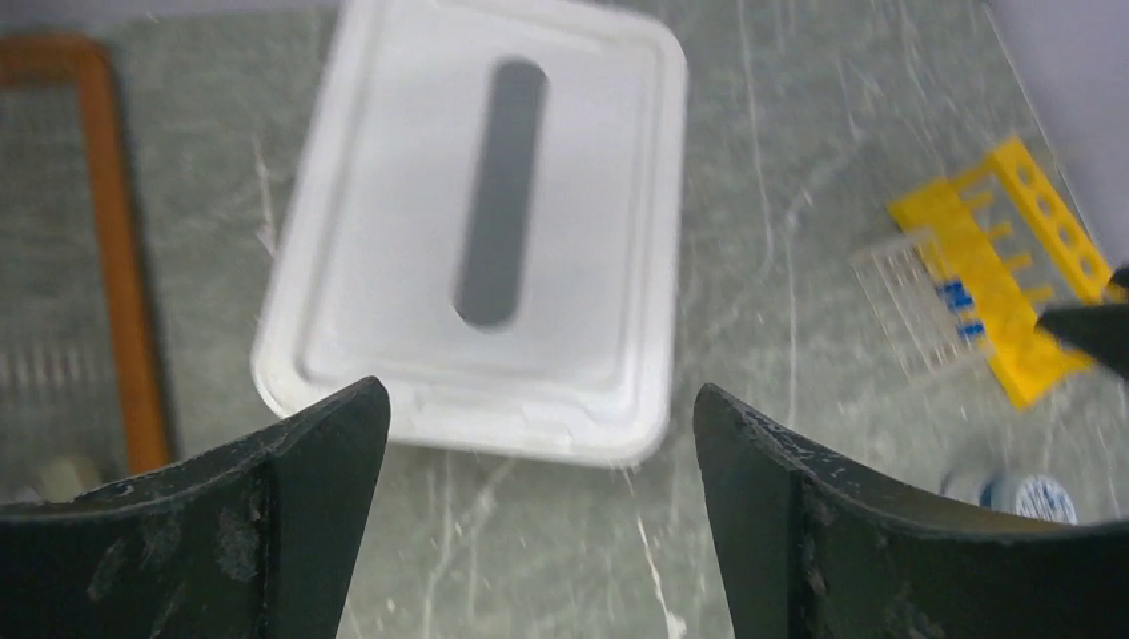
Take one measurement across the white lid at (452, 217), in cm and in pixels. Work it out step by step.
True size ≈ 21.3 cm
Opposite edges: (292, 198), (677, 245)
Apparent size = sqrt((677 - 292)^2 + (245 - 198)^2) = 388 px
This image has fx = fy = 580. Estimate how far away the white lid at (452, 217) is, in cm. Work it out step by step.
Distance from the camera = focal length * true size / apparent size = 580 * 21.3 / 388 = 31.8 cm
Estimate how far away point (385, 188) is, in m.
0.309
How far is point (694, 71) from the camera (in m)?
0.567
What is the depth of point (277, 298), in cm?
28.7
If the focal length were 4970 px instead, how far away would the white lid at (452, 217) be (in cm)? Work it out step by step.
Distance from the camera = focal length * true size / apparent size = 4970 * 21.3 / 388 = 272.8 cm
